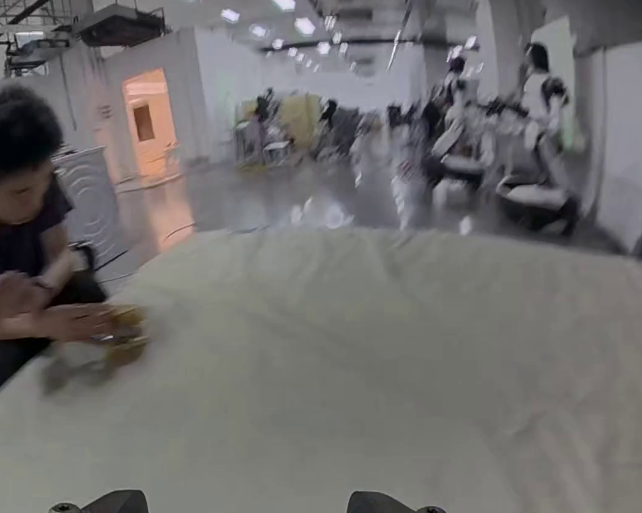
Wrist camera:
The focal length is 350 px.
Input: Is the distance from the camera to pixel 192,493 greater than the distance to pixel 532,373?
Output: No.
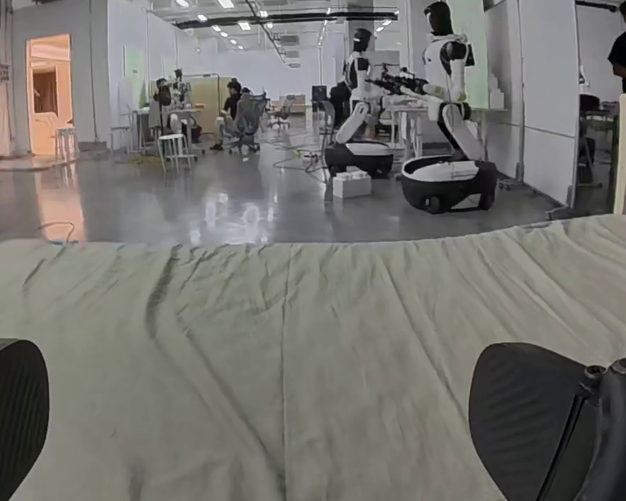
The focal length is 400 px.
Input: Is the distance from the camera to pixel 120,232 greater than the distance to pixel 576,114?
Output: Yes.
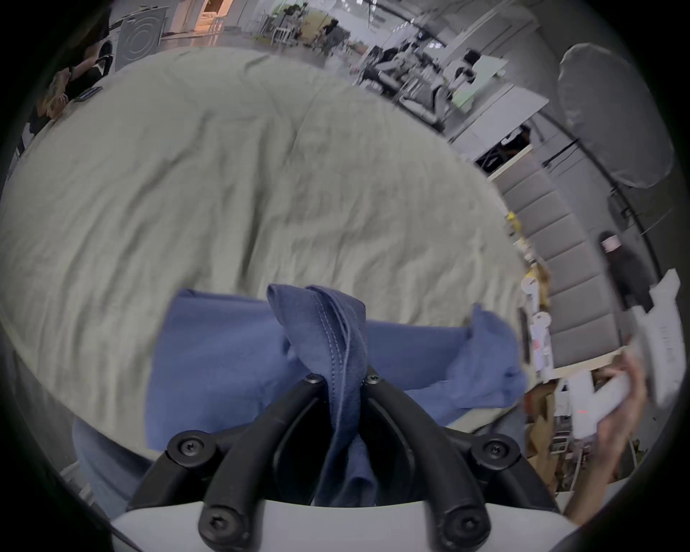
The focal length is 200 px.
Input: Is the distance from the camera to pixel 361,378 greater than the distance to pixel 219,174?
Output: No.
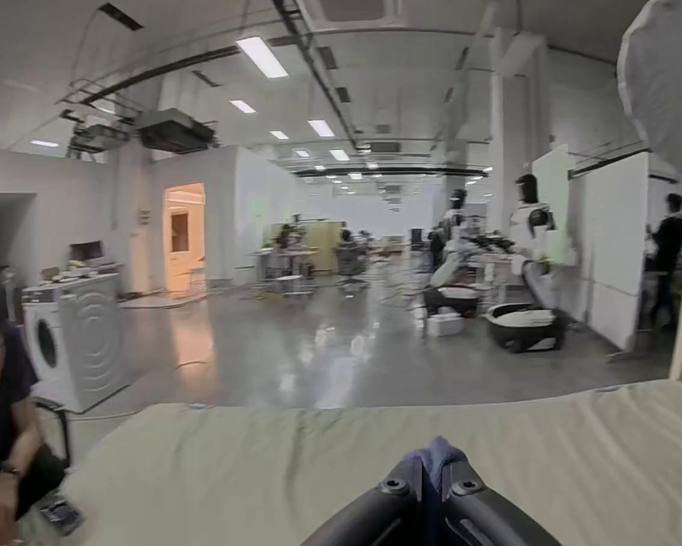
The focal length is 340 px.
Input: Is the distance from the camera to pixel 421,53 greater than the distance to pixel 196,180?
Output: No.
